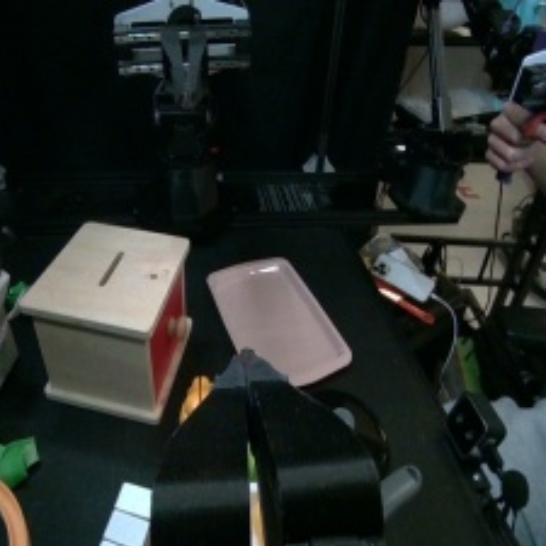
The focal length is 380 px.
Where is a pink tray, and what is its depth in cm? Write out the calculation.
Location: (265, 309)
Endpoints: (236, 267), (314, 379)
Span in pixels = sqrt((314 - 236)**2 + (379 - 267)**2) = 136 px
True span ~ 19.5 cm
Distance = focal length * true span / span in pixels = 380 * 19.5 / 136 = 54.5 cm
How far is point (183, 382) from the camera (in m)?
0.47
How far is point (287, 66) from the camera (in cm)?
71.6
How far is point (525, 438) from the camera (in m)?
0.57
